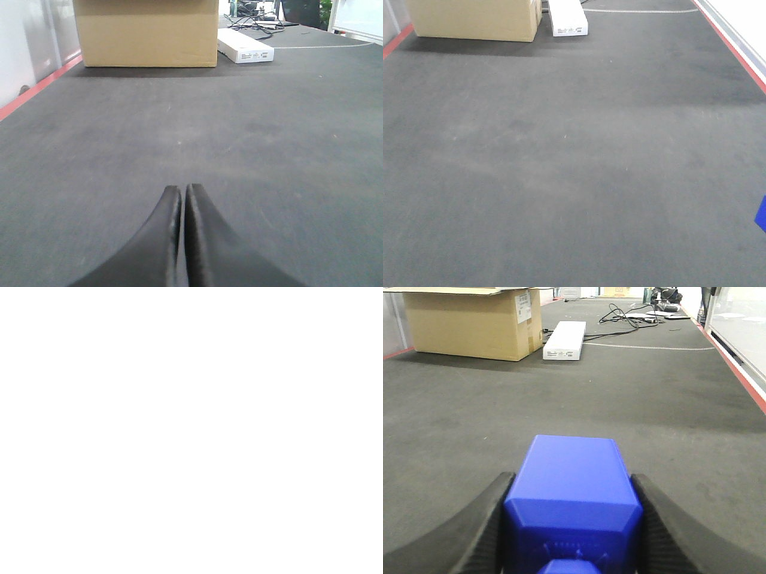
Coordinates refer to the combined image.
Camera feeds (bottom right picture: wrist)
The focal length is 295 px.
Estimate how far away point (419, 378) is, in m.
0.947
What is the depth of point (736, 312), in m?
1.261
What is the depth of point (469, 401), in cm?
78.9
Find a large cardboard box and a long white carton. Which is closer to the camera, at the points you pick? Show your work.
Large cardboard box: at (473, 325), depth ~ 108.7 cm
Long white carton: at (564, 339), depth ~ 122.6 cm
Compare the depths: 108.7 < 122.6
Answer: large cardboard box
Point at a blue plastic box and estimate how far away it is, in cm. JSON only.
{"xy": [573, 508], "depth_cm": 9.4}
